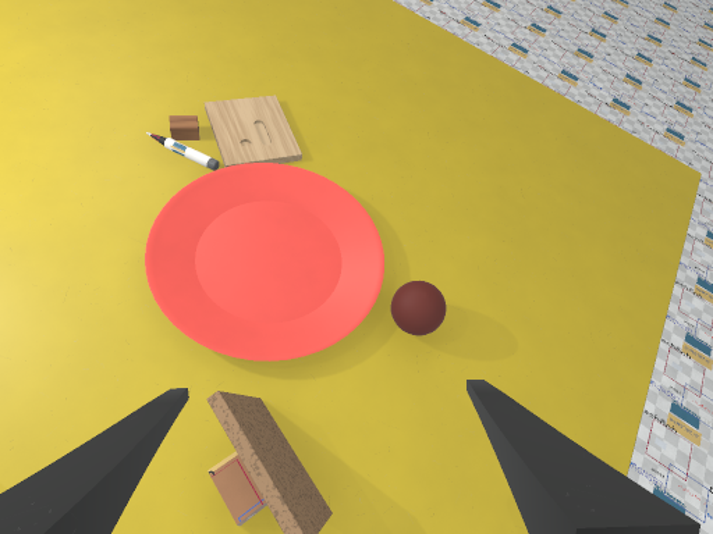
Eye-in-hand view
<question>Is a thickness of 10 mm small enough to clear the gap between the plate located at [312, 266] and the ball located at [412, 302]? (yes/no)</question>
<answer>yes</answer>
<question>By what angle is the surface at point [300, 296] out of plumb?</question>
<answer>90°</answer>
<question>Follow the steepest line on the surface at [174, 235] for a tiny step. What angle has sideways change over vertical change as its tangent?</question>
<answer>69°</answer>
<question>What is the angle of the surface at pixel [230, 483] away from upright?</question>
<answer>90°</answer>
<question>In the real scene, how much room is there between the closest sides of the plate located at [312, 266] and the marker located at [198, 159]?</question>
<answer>18 mm</answer>
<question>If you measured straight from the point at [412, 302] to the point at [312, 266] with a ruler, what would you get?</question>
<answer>123 mm</answer>
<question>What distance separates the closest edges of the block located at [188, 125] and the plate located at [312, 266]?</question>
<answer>71 mm</answer>
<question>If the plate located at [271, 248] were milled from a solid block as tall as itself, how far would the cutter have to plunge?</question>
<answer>17 mm</answer>
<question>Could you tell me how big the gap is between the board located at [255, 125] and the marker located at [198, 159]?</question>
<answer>6 mm</answer>
